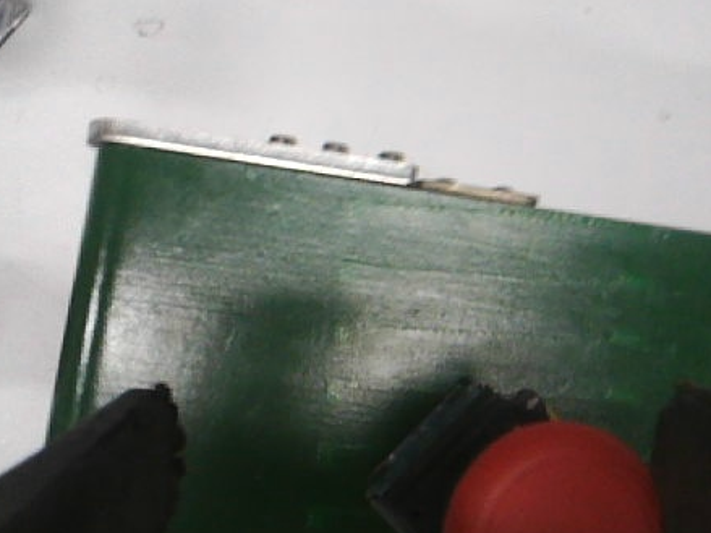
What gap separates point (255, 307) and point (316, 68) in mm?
108

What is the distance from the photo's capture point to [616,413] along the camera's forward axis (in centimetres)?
20.2

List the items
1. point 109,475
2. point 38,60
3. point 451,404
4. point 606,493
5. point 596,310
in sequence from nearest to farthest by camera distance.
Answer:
point 109,475, point 606,493, point 451,404, point 596,310, point 38,60

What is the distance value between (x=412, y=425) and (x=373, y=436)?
0.010 m

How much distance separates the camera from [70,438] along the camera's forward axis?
0.097m

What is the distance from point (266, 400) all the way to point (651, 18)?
0.653ft

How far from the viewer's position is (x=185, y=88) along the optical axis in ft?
0.883

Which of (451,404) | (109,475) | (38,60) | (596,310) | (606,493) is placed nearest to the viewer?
(109,475)

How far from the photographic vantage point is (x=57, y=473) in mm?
88

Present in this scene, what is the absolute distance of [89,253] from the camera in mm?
198

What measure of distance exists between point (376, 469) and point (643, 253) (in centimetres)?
8.9

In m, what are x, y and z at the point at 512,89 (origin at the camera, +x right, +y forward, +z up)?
(0.056, 0.277, 0.062)

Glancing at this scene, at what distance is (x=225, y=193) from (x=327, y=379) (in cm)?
5.2

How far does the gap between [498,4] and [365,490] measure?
0.177m

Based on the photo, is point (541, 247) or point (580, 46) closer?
point (541, 247)

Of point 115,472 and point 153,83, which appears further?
point 153,83

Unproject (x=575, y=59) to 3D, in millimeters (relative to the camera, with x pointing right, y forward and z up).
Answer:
(79, 280, 74)

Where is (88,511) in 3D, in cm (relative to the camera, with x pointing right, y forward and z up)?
(-2.9, 9.2, -2.7)

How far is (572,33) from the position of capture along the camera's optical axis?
281 millimetres

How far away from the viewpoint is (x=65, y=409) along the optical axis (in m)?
0.195

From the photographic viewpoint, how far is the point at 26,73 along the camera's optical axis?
266 mm

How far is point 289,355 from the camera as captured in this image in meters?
0.198

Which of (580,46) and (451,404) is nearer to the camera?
(451,404)
